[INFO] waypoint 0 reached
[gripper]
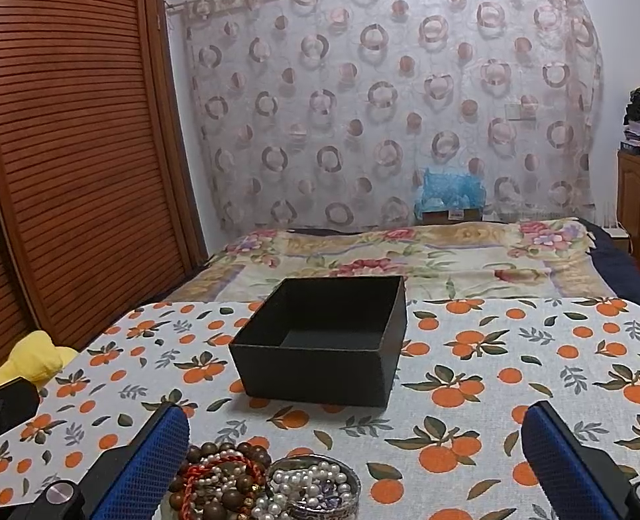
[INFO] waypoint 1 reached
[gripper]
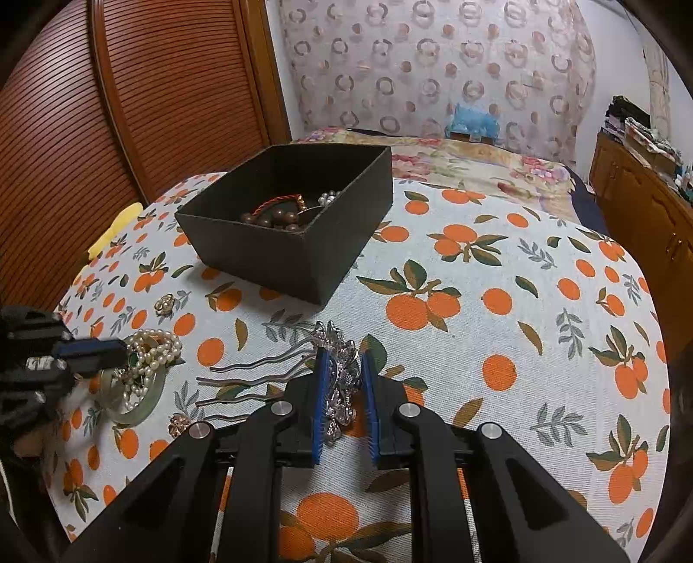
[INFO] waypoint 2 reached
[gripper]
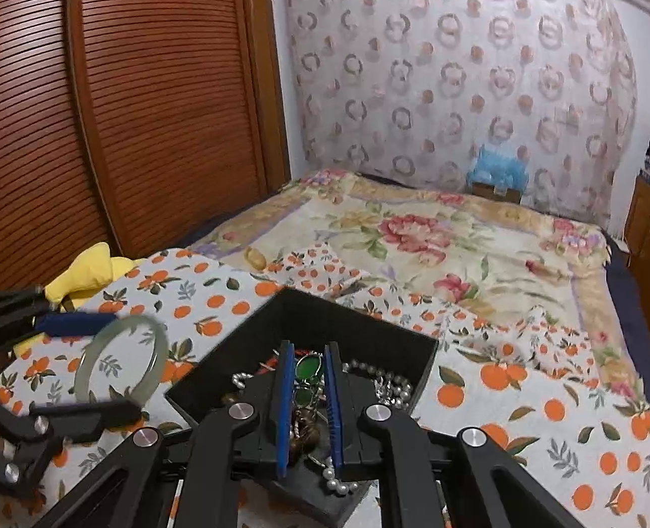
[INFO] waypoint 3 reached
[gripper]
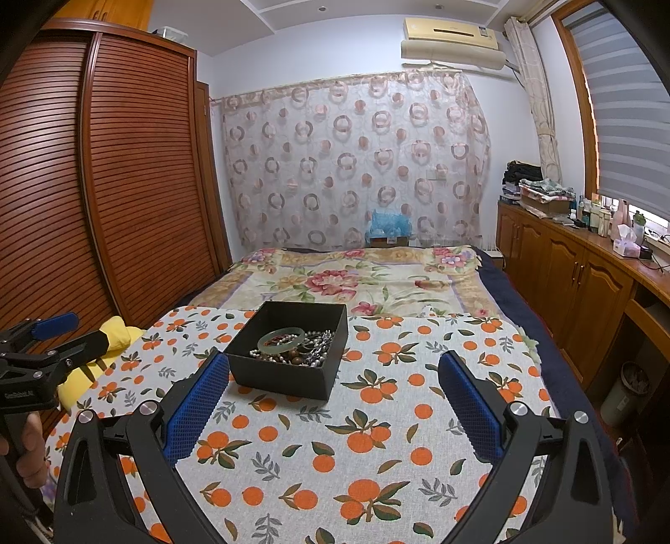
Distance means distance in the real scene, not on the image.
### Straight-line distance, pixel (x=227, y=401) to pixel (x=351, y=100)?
219.7cm.

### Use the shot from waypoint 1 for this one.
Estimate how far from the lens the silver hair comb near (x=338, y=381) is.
12.2cm.

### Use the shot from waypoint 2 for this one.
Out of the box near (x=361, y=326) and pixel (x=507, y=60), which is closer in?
The box near (x=361, y=326).

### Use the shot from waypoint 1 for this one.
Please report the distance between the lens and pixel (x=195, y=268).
21.3cm.

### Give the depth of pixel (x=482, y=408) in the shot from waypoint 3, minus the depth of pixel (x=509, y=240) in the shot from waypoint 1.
-11.4cm.

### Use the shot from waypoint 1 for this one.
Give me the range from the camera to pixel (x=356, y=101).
168.2cm.

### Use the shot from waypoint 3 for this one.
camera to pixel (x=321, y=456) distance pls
21.2cm.

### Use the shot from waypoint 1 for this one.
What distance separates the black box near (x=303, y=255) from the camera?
13.2cm.

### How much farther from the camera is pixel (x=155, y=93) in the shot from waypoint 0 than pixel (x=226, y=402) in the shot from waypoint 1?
120.2cm.

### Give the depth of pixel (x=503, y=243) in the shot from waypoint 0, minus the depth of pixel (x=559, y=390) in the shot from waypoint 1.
122.4cm.

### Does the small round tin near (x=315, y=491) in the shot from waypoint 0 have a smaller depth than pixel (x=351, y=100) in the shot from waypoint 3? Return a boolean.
True

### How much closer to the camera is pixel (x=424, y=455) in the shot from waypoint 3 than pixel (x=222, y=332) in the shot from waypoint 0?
27.2cm.

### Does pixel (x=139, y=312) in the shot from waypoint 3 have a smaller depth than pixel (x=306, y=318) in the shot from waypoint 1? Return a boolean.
False

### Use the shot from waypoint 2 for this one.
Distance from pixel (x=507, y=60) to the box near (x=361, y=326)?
193.0cm.

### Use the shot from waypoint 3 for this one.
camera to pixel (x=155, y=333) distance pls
42.7cm.

